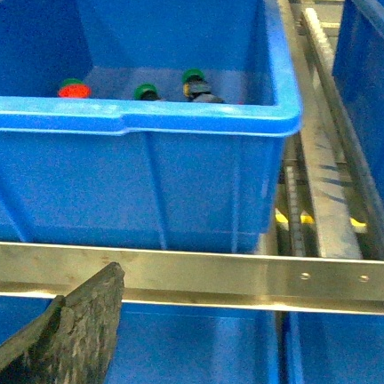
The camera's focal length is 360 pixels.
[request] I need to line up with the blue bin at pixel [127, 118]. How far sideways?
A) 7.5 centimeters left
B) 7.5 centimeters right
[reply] A
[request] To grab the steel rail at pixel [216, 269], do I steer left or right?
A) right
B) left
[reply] B
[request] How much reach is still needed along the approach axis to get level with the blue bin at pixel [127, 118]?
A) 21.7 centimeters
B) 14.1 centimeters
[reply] B
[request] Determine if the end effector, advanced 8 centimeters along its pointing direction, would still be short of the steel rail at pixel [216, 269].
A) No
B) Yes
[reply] B
